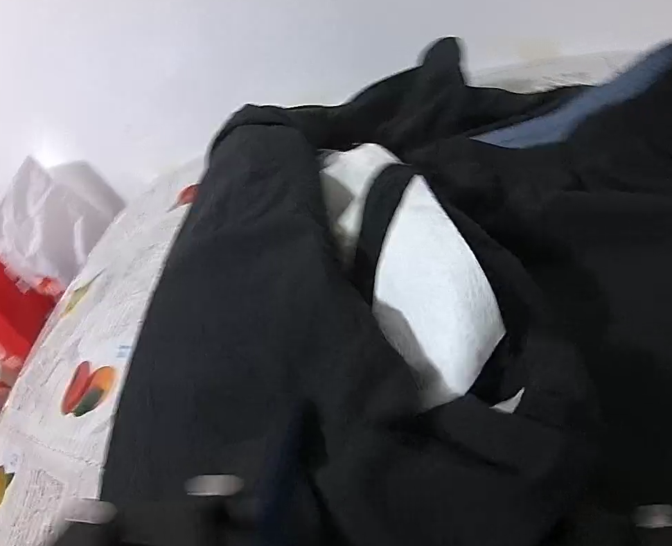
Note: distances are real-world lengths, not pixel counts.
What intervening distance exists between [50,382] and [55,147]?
0.445m

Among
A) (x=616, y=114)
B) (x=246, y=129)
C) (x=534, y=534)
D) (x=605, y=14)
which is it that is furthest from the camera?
(x=605, y=14)

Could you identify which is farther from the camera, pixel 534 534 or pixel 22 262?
pixel 22 262

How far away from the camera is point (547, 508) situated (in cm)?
7.1

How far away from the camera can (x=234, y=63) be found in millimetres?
440

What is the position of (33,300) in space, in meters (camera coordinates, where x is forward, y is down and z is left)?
(0.665, 0.044, 0.579)

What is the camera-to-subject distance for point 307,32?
0.398m

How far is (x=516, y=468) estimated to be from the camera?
0.265 ft

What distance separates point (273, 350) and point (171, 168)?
1.688 ft

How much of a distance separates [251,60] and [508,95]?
0.966ft

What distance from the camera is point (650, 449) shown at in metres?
0.099

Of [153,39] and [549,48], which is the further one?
[153,39]

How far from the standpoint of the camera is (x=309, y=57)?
1.373 feet

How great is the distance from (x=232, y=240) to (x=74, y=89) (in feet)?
1.735

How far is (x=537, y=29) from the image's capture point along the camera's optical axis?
334mm

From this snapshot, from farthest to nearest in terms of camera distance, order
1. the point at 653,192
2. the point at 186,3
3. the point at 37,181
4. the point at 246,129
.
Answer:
the point at 37,181
the point at 186,3
the point at 246,129
the point at 653,192

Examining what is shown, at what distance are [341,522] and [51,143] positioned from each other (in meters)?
0.739

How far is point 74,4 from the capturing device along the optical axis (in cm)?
39.9

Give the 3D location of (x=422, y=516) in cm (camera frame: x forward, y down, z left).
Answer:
(8.1, 5.3, -1.8)

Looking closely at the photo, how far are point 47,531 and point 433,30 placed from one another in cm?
53.5

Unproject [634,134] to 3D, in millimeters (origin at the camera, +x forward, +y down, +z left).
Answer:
(167, -71, -147)

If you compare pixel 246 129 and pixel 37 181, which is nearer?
pixel 246 129

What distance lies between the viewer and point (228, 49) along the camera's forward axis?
42.9 centimetres
